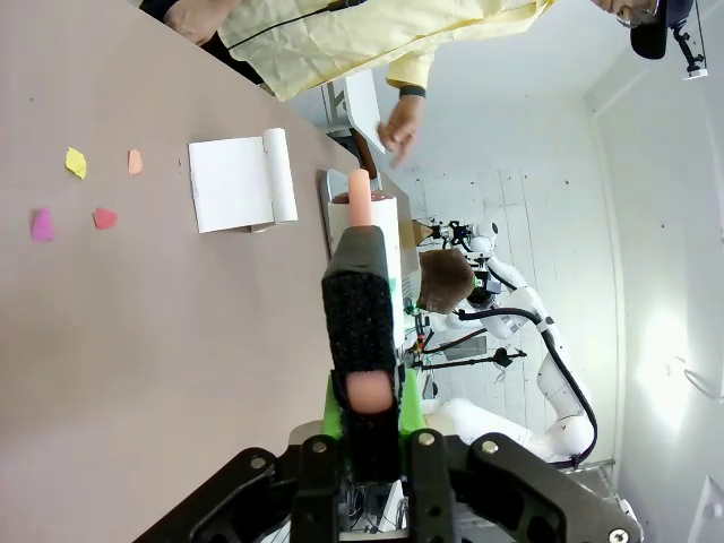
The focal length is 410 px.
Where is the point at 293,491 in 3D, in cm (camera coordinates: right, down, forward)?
(-2.0, 5.1, 9.5)

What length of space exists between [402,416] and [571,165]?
14.704ft

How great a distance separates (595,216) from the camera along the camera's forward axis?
3744mm

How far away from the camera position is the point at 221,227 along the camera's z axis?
42.7 cm

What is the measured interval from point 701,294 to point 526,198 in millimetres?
2181

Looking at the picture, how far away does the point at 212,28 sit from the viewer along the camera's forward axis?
0.531 metres

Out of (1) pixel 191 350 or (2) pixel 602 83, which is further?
(2) pixel 602 83

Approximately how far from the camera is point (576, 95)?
3.670 metres

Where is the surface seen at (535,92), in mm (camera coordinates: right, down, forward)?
(1765, -2141, 3762)

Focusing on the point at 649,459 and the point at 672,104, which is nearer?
the point at 672,104

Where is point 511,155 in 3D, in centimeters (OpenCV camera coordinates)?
(152.1, -147.5, 404.4)

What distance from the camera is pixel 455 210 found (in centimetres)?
436.0

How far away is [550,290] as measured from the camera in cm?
395.5

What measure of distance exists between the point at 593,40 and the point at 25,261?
394.0 centimetres

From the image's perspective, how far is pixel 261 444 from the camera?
1.598 ft

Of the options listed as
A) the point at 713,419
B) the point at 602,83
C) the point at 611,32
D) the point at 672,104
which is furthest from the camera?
the point at 602,83

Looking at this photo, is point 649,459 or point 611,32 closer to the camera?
point 611,32

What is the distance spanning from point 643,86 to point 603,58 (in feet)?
1.915

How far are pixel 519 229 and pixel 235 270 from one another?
13.230 feet

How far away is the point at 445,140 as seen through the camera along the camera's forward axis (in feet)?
14.093

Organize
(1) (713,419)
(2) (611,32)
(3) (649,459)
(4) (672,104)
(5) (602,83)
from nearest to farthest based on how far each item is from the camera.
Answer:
(1) (713,419) → (4) (672,104) → (2) (611,32) → (3) (649,459) → (5) (602,83)

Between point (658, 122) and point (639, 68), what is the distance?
1.779 ft

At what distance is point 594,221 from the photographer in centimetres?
374.9
